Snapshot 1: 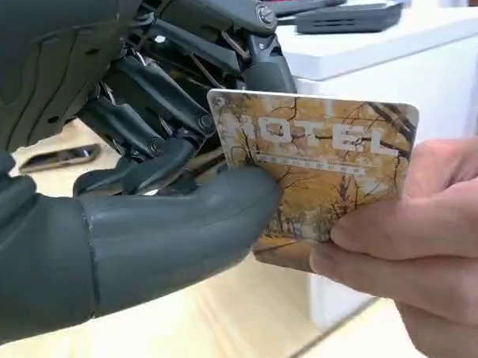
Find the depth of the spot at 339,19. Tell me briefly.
Depth: 24.6 cm.

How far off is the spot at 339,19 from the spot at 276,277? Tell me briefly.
Looks like 26.8 cm.

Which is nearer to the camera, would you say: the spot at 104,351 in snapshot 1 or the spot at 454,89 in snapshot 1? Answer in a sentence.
The spot at 454,89 in snapshot 1 is the nearer one.

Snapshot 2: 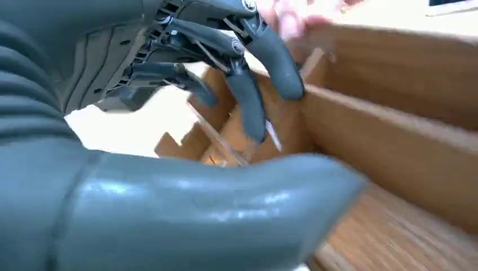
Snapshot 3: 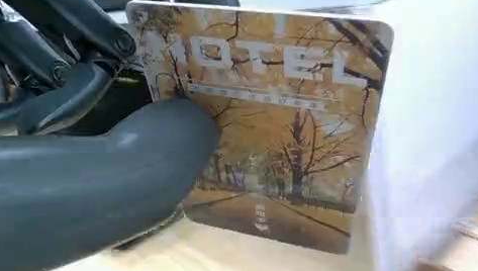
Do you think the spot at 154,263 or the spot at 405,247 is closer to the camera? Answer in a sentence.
The spot at 405,247 is closer to the camera.

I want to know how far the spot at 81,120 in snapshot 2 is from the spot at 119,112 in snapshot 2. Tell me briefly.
15.8 cm or so.

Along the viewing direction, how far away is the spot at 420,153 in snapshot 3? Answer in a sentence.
It's about 37.0 cm away.

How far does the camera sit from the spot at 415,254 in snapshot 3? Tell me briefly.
Estimated at 38.7 cm.

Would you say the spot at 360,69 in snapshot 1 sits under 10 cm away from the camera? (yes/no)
No

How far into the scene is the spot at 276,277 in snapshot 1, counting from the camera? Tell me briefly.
Depth: 38.7 cm.

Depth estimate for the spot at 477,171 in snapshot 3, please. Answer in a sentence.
It's 44.7 cm away.

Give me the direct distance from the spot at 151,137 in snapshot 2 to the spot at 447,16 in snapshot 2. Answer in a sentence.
It's about 46.7 cm.

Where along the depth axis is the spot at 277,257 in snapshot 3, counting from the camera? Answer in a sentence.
Its depth is about 45.4 cm.

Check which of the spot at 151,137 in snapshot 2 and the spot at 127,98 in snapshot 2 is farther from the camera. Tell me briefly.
the spot at 127,98 in snapshot 2

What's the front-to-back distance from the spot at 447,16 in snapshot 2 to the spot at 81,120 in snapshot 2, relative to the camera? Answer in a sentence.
The spot at 81,120 in snapshot 2 is farther by 30.9 cm.

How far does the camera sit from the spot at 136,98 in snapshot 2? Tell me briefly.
Roughly 50.9 cm.

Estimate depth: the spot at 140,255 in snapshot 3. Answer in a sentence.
The camera is 49.4 cm from the spot at 140,255 in snapshot 3.

